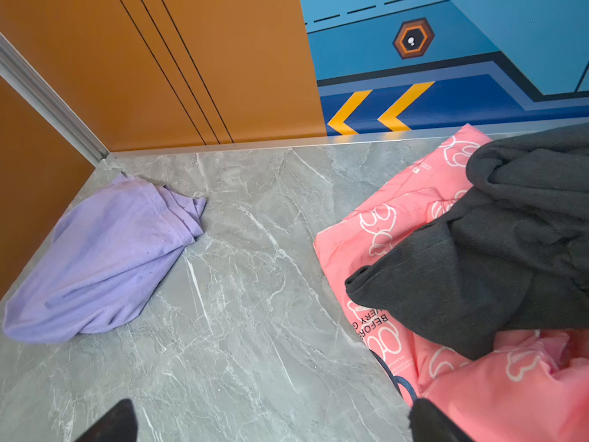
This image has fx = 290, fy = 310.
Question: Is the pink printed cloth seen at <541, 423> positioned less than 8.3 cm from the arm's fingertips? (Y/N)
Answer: N

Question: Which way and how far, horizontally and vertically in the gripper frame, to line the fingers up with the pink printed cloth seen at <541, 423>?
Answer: 13.8 cm to the right / 5.4 cm down

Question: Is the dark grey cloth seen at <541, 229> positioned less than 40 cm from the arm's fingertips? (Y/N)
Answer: Y

